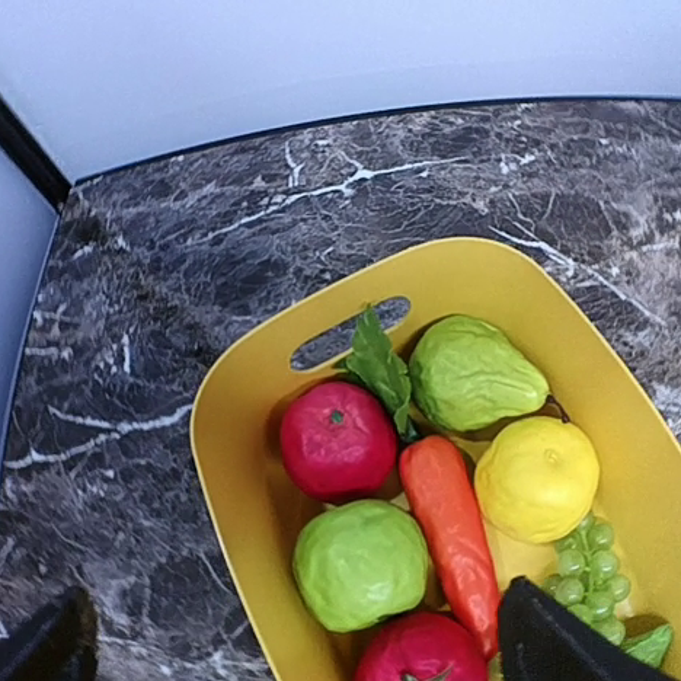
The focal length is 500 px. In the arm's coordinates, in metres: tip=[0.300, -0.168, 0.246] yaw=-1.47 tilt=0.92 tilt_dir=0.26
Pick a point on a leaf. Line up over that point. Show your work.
Leaf: at (373, 363)
Spot straight below the gripper: (360, 599)
Error right in the image: about 0.014 m
Error up in the image: about 0.135 m
Image right, in the arm's axes = (cos(yaw), sin(yaw)) = (cos(-1.47), sin(-1.47)) = (0.101, -0.995)
Image up, in the arm's axes = (-sin(yaw), cos(yaw)) = (0.995, 0.101)
Move = error right * image right + error up * image up = 0.014 * (0.101, -0.995) + 0.135 * (0.995, 0.101) = (0.136, 0.000) m
Target = tip + move = (0.300, -0.168) + (0.136, 0.000) = (0.436, -0.168) m
Length of the move = sqrt(0.136^2 + 0.000^2) = 0.136 m
Already lined up (within 0.02 m)? 0.136 >= 0.02, so no
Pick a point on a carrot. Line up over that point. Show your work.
Carrot: at (434, 473)
Spot straight below the gripper: (360, 599)
Error right in the image: about 0.044 m
Error up in the image: about 0.070 m
Image right, in the arm's axes = (cos(yaw), sin(yaw)) = (cos(-1.47), sin(-1.47)) = (0.101, -0.995)
Image up, in the arm's axes = (-sin(yaw), cos(yaw)) = (0.995, 0.101)
Move = error right * image right + error up * image up = 0.044 * (0.101, -0.995) + 0.070 * (0.995, 0.101) = (0.074, -0.037) m
Target = tip + move = (0.300, -0.168) + (0.074, -0.037) = (0.374, -0.205) m
Length of the move = sqrt(0.074^2 + (-0.037)^2) = 0.083 m
Already lined up (within 0.02 m)? 0.083 >= 0.02, so no
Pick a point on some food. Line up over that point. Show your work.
Food: at (360, 553)
Spot straight below the gripper: (360, 599)
Error right in the image: about 0.000 m
Error up in the image: about 0.024 m
Image right, in the arm's axes = (cos(yaw), sin(yaw)) = (cos(-1.47), sin(-1.47)) = (0.101, -0.995)
Image up, in the arm's axes = (-sin(yaw), cos(yaw)) = (0.995, 0.101)
Move = error right * image right + error up * image up = 0.000 * (0.101, -0.995) + 0.024 * (0.995, 0.101) = (0.024, 0.002) m
Target = tip + move = (0.300, -0.168) + (0.024, 0.002) = (0.324, -0.166) m
Length of the move = sqrt(0.024^2 + 0.002^2) = 0.024 m
Already lined up (within 0.02 m)? 0.024 >= 0.02, so no
